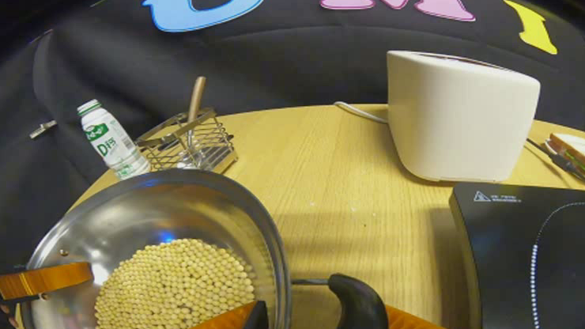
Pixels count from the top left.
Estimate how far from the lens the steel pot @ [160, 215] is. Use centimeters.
21.7 centimeters
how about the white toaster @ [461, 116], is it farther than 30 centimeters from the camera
No
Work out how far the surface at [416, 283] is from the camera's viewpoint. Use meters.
0.143 meters
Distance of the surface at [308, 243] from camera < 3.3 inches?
No
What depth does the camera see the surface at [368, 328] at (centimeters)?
7.6 centimeters
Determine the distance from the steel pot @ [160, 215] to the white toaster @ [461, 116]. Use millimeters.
315 millimeters
